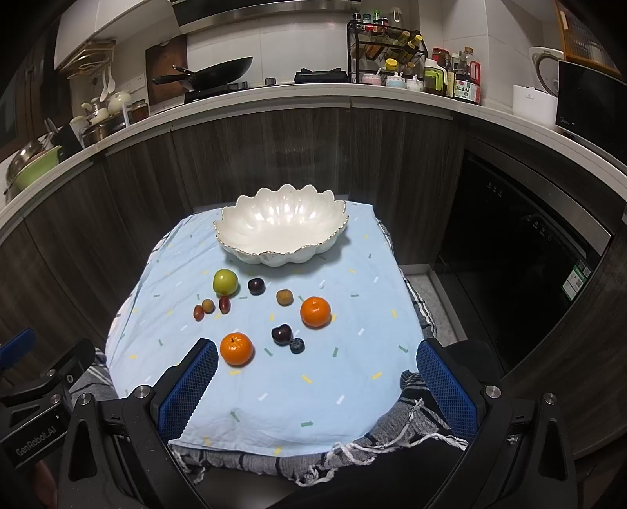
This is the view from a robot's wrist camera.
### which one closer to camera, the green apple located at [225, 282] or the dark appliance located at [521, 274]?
The green apple

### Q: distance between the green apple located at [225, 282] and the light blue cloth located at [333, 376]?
Approximately 236 millimetres

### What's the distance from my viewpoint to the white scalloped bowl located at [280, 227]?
Approximately 575 millimetres

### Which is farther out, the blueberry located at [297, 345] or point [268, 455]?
The blueberry located at [297, 345]

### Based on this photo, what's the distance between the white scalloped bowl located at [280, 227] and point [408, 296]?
Approximately 340 millimetres

